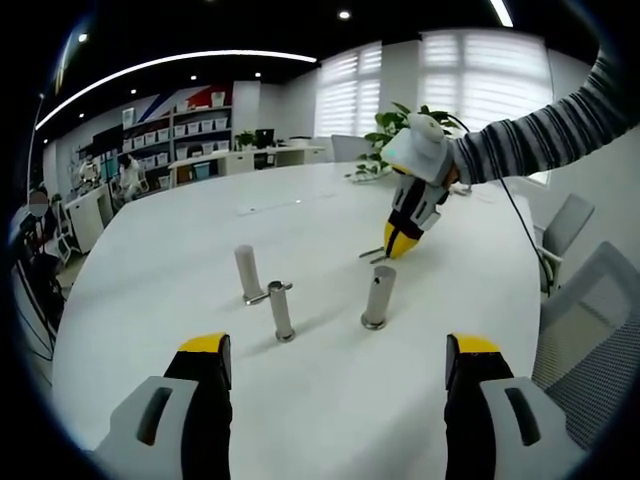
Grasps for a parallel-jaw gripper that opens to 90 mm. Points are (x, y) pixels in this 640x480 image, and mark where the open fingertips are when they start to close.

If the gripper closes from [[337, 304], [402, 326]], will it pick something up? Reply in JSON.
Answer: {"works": false, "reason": "slips"}

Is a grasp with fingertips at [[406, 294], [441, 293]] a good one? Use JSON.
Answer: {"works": false, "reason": "misses"}

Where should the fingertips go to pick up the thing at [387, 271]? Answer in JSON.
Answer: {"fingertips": [[346, 297], [408, 295]]}

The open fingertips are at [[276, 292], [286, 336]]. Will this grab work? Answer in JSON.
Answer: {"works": true}

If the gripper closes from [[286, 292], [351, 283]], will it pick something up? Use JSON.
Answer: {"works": false, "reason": "misses"}

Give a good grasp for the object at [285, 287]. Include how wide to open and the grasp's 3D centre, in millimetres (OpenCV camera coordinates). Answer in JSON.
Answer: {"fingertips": [[262, 332], [301, 292]], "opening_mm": 57, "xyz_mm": [-44, 58, 174]}

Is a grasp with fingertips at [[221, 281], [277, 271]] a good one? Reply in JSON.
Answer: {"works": true}

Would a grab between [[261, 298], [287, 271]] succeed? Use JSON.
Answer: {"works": false, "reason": "misses"}

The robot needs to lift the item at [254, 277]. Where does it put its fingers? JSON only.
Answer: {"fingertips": [[230, 279], [267, 271]]}

